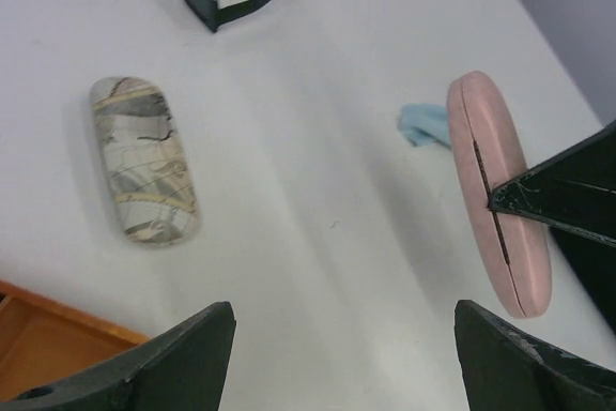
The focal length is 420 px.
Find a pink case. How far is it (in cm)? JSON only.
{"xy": [481, 122], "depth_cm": 23.8}
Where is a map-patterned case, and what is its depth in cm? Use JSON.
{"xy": [143, 157], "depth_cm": 32.8}
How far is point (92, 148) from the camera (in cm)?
35.6
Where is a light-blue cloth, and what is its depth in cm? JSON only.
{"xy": [424, 125], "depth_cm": 49.3}
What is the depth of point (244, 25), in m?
0.471
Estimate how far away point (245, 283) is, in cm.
35.5
